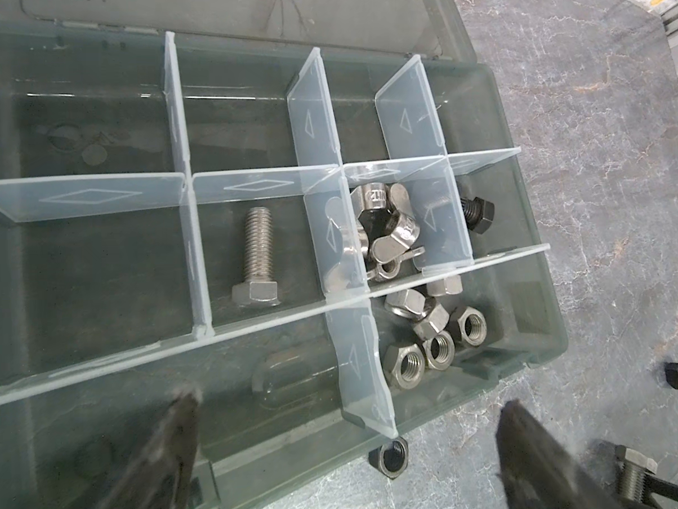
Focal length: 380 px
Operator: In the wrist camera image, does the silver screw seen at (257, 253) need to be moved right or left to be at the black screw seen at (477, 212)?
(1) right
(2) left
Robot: 1
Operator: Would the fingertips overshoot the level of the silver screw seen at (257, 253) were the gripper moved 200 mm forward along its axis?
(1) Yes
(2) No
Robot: 1
